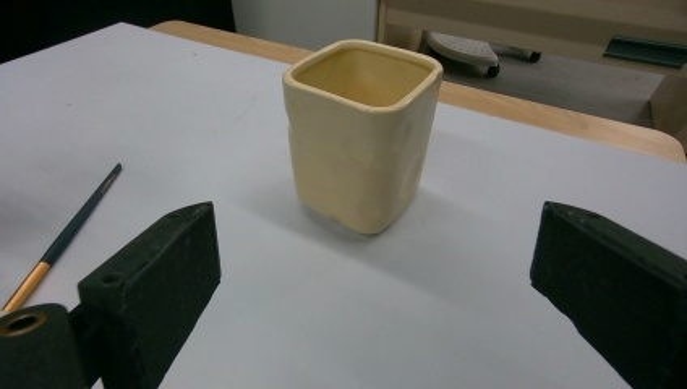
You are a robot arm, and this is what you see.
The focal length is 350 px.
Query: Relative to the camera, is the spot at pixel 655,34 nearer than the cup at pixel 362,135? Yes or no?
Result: no
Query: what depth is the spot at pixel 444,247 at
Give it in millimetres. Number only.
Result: 254
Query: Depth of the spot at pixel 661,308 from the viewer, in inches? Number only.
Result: 2.5
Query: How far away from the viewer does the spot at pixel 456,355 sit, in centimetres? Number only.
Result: 19.9
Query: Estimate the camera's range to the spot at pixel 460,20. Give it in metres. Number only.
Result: 1.329
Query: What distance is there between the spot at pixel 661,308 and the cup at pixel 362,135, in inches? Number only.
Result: 5.9
